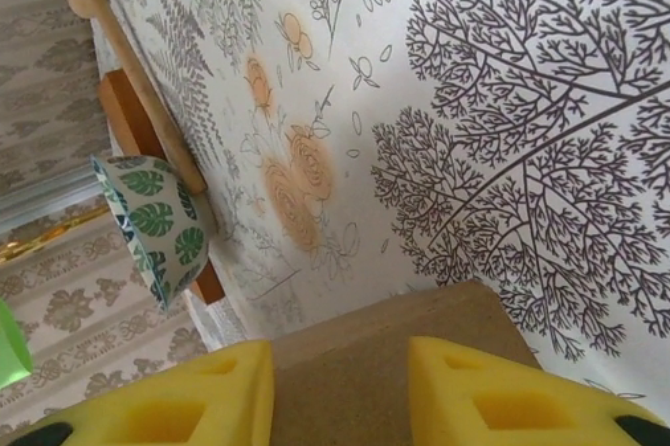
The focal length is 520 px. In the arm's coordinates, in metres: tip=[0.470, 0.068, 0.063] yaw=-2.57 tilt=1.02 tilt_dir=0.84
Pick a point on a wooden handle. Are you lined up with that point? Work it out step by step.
Wooden handle: at (172, 139)
Spot straight below the gripper: (521, 250)
Offset right in the image ~ -0.248 m
Offset up in the image ~ -0.109 m, after correcting for the viewing angle (in raw pixels, the point is above the landing spot)
Image right, in the arm's axes = (cos(yaw), sin(yaw)) = (cos(-2.57), sin(-2.57)) = (-0.841, -0.541)
Image up, in the arm's axes = (-sin(yaw), cos(yaw)) = (0.541, -0.841)
Move = offset right * image right + offset up * image up = -0.248 * (-0.841, -0.541) + (-0.109) * (0.541, -0.841) = (0.150, 0.226) m
Target = tip + move = (0.470, 0.068) + (0.150, 0.226) = (0.620, 0.294) m
Distance to move = sqrt(0.150**2 + 0.226**2) = 0.271 m
Lined up (within 0.02 m)? 0.271 >= 0.02, so no
